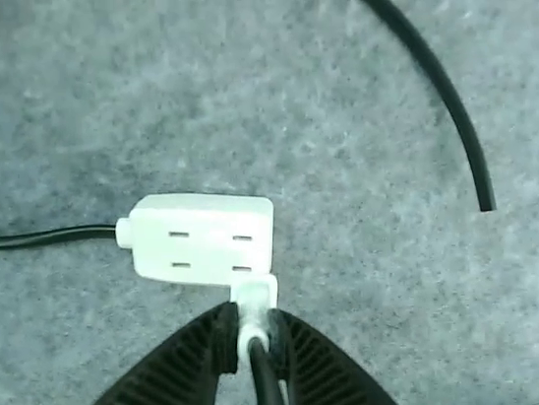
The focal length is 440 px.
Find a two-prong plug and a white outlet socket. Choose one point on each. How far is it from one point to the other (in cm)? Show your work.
Two-prong plug: pixel (254, 294), depth ~ 14.3 cm
White outlet socket: pixel (199, 238), depth ~ 15.1 cm
Offset in the image plane ~ 2.6 cm
Depth offset = 15.1 - 14.3 = 0.8 cm
Distance = sqrt(offset in the image plane**2 + depth offset**2) = sqrt(2.6**2 + 0.8**2) = 2.7 cm
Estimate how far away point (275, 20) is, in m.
0.139
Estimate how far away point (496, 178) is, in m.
0.159
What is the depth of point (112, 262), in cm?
17.4
